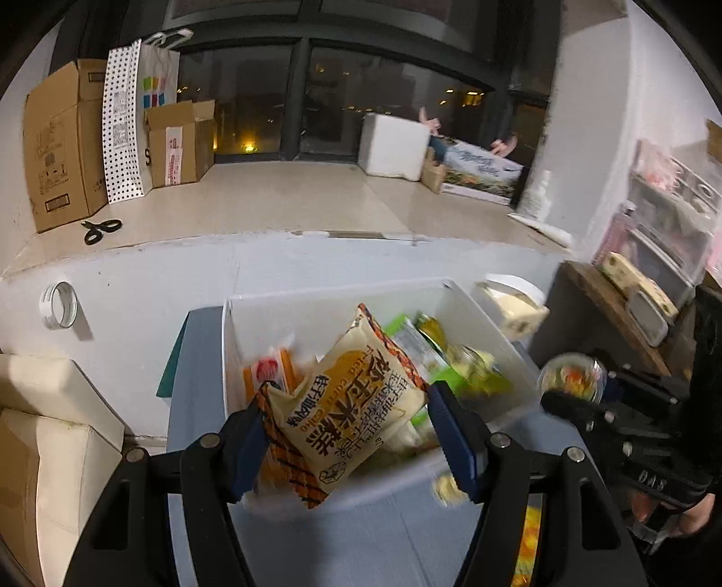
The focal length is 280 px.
Question: So how much further back is the spot at x=376, y=152 than the spot at x=336, y=263, then, in centimetres?
Answer: About 22.6 cm

Question: So how much further back is the spot at x=386, y=193 than the spot at x=152, y=214, then, in centimetres?
Answer: About 20.8 cm

Question: From this vantage point, how far off is the spot at x=215, y=267, in centimetres?
Answer: About 37.7 cm

Question: Give me the range from the camera to the spot at x=160, y=161. Use centimetres.
Answer: About 46.4 cm

Question: Tell me the distance between the camera and the spot at x=559, y=333. Use centimetres.
Answer: About 83.7 cm

Question: Using depth, how far is the spot at x=386, y=193 from the spot at x=336, y=263, in centimetres?
Answer: About 27.8 cm

